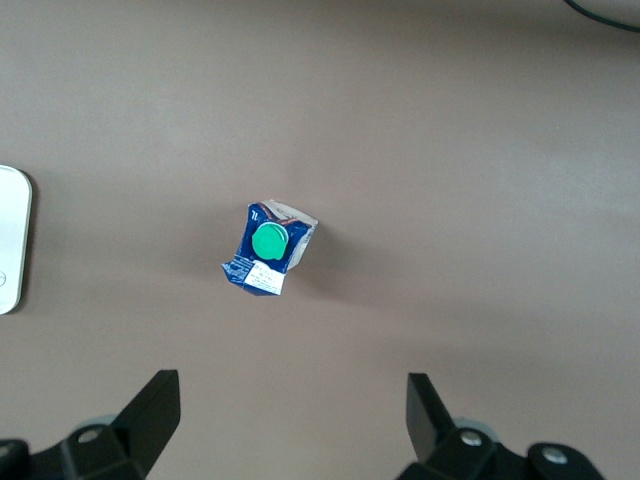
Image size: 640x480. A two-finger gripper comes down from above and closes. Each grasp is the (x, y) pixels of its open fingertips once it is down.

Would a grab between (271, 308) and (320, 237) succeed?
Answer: No

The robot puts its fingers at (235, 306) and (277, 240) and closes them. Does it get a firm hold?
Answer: No

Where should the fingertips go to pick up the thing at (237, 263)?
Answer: [[232, 238], [301, 268]]

